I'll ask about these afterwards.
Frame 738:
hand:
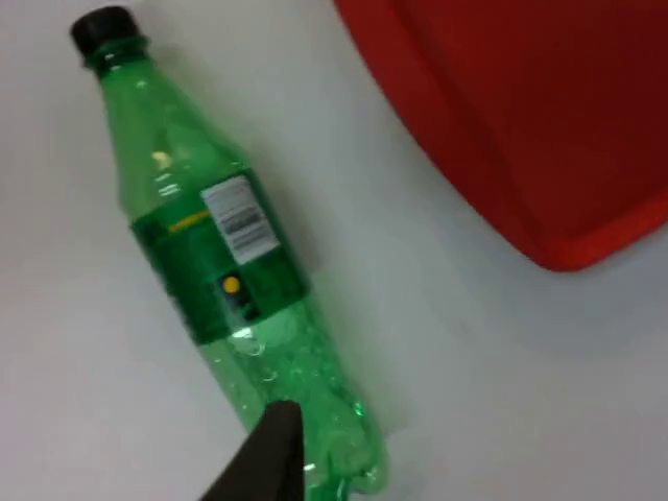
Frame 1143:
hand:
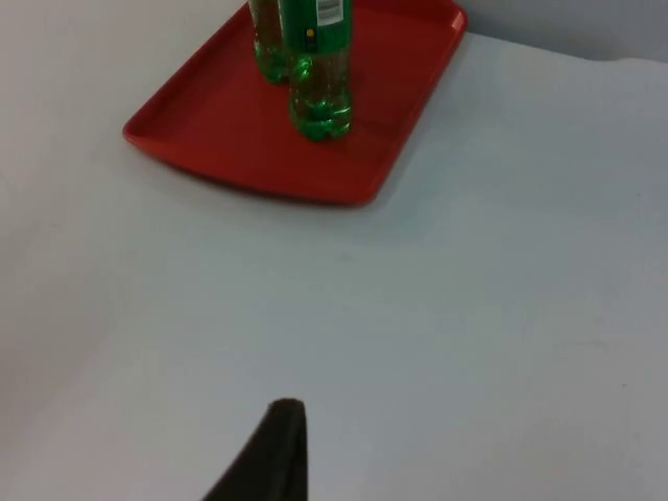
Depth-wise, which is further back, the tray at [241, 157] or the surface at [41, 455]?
the tray at [241, 157]

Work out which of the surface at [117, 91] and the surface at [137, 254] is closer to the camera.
the surface at [137, 254]

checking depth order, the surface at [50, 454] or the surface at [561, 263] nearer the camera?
the surface at [50, 454]

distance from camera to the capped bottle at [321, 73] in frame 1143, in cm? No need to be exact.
56 centimetres

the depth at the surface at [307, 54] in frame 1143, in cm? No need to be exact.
54 centimetres

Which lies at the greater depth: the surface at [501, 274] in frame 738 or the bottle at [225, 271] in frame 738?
the surface at [501, 274] in frame 738

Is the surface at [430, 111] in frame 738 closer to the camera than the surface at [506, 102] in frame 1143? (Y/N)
Y

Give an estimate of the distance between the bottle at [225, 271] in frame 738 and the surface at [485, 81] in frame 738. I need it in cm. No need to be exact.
16 centimetres

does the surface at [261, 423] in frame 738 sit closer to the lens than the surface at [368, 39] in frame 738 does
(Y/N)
Y

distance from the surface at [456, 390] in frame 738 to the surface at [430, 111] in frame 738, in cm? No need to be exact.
14 centimetres

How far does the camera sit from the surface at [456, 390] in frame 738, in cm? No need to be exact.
33 centimetres

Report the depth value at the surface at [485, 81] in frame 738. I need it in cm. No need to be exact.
31 centimetres

